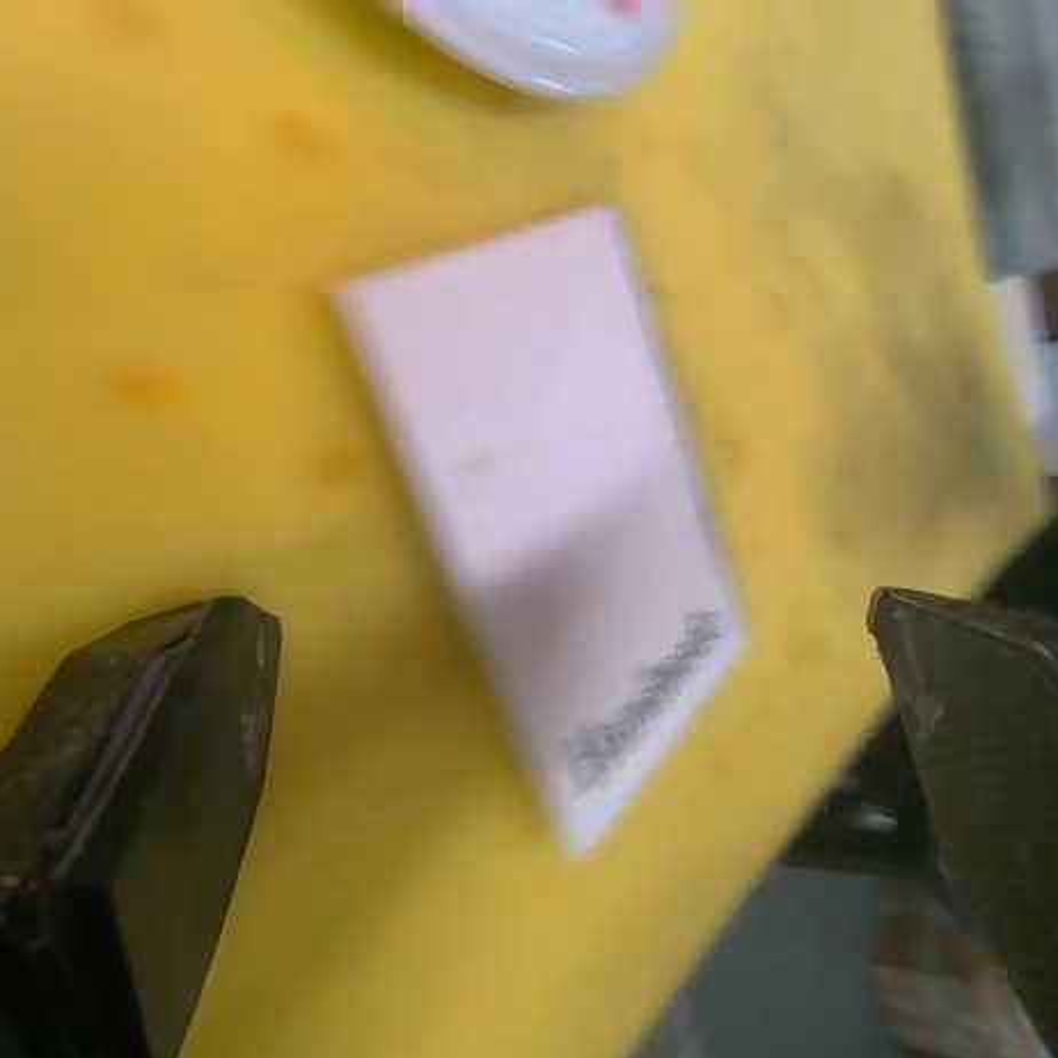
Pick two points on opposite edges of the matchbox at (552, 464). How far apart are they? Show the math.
Actual size ~ 8.0 cm
Opposite edges: (472, 248), (663, 758)
Apparent size = sqrt((663 - 472)**2 + (758 - 248)**2) = 545 px
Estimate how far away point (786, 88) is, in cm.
21.2
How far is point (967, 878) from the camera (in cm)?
8.2
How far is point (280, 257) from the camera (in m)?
0.097
